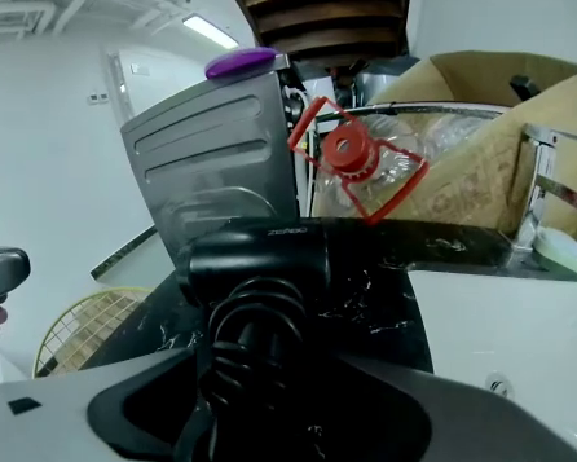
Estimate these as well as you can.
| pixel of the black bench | x=399, y=297 |
